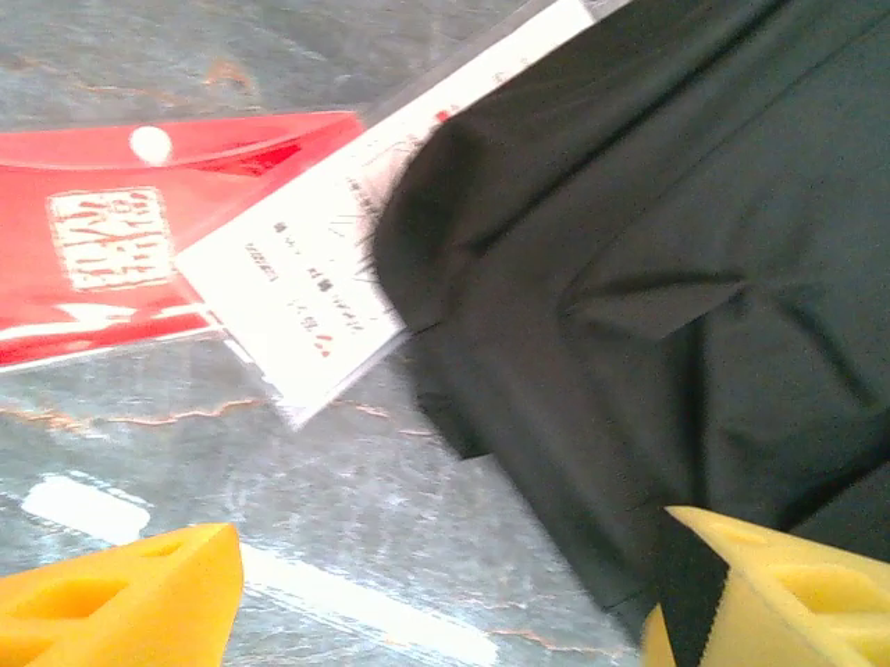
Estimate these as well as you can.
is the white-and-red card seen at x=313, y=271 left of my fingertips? yes
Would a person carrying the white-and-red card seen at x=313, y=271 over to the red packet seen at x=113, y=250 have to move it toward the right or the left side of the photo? left
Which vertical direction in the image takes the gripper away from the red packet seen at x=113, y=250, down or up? down
